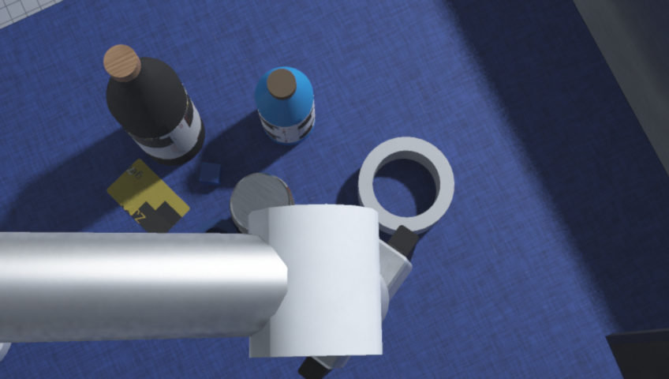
The bottle at [285, 105] lies at a distance from the cube at [211, 174] of about 16 cm.
The depth of point [427, 260] is 119 cm.
Looking through the camera, point [427, 167] is about 120 cm away.
The cube at [211, 174] appears at a camera distance of 119 cm.
Taking depth into account, point [244, 232] and point [467, 78] are 34 cm apart.
The image puts the bottle at [285, 105] at a depth of 108 cm.
The actual distance between point [222, 223] and point [401, 148] is close to 22 cm.
The estimated depth of point [33, 227] from the camera is 120 cm.
